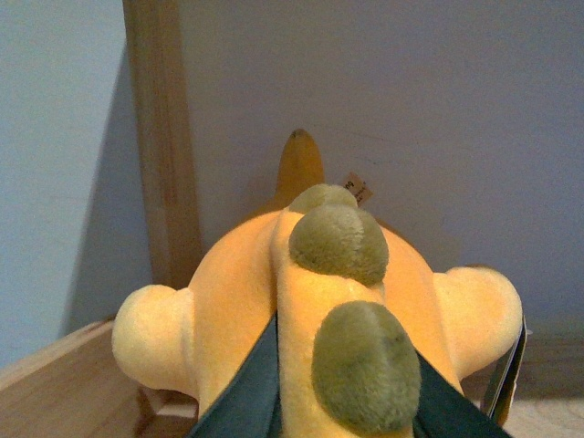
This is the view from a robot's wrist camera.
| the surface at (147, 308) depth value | 0.133 meters |
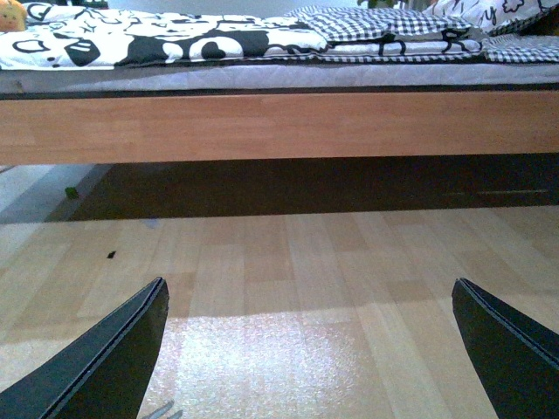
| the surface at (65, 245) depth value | 1.007 meters |
